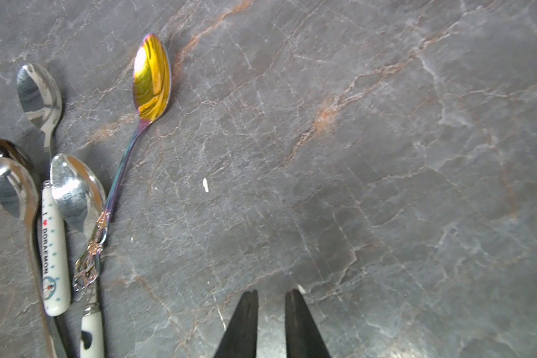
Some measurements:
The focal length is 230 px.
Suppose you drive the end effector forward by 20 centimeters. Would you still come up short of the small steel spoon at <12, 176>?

No.

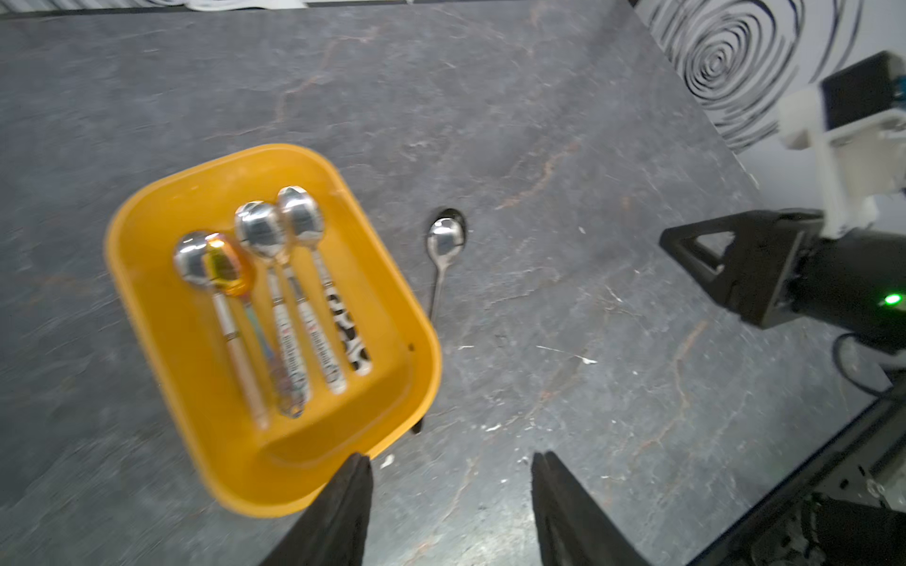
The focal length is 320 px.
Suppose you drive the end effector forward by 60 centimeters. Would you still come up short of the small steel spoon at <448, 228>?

No.

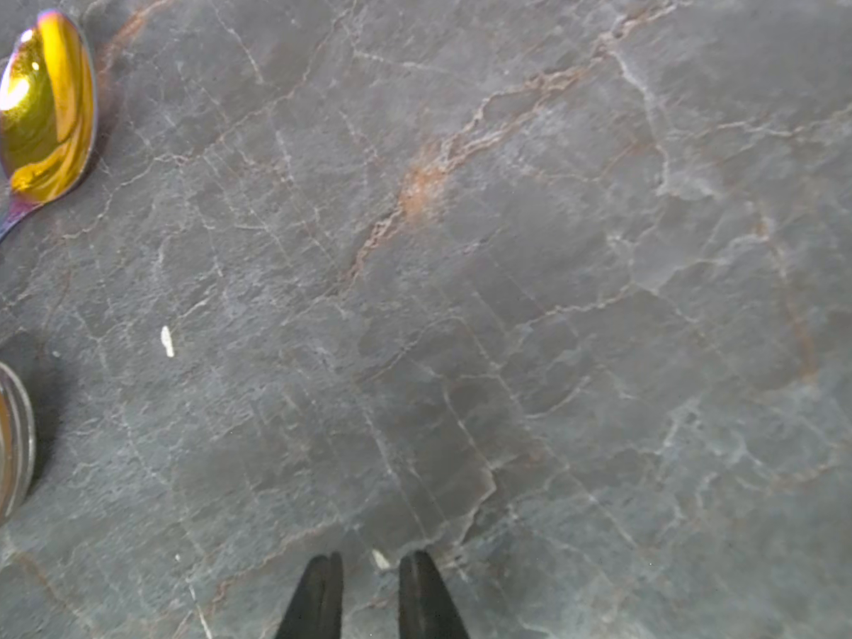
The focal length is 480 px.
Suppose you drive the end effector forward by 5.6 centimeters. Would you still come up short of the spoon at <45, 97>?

Yes.

